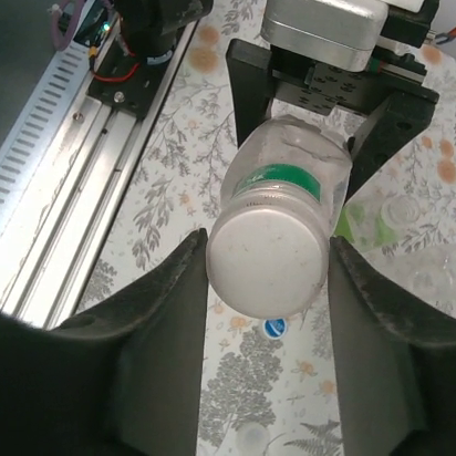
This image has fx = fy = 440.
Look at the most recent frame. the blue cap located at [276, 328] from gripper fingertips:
37 centimetres
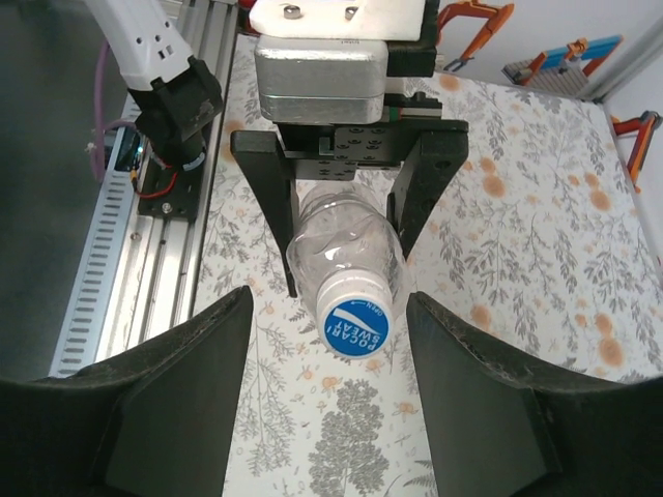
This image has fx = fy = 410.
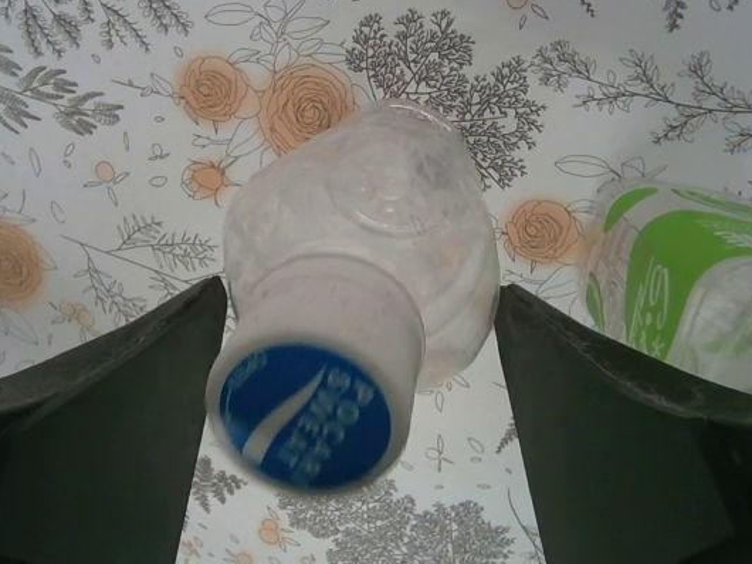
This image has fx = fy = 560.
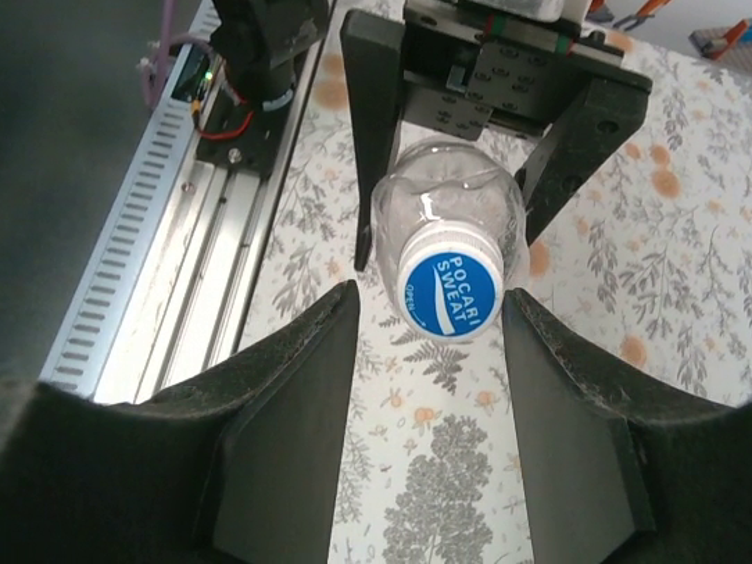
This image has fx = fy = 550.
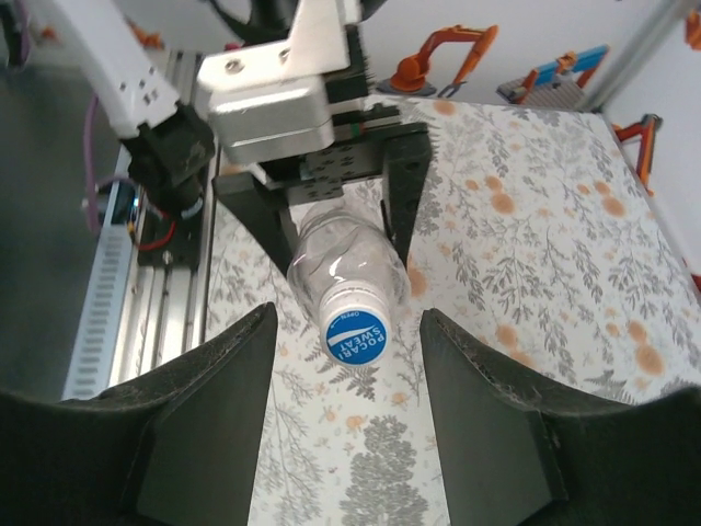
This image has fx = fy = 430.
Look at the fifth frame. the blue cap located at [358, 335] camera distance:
17 centimetres
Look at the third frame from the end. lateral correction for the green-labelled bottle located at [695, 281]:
right
